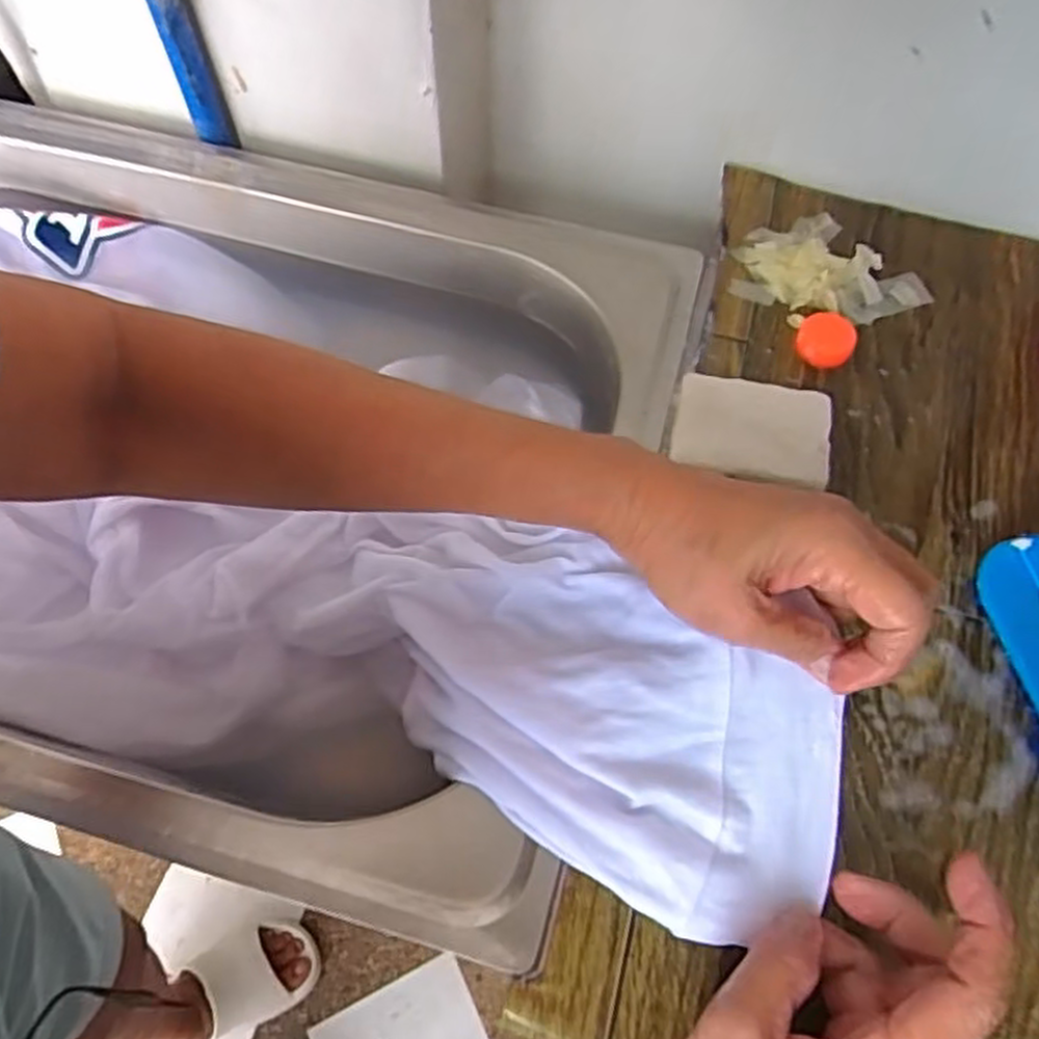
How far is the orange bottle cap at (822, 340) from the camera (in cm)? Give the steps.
Edges: (794, 340), (857, 340)
Physical size ≈ 3.6 cm
Size in the image = 857 - 794 = 63 px
Focal length ≈ 800 px
Depth = focal length · physical size / size in the image = 800 · 3.6 / 63 = 45.7 cm
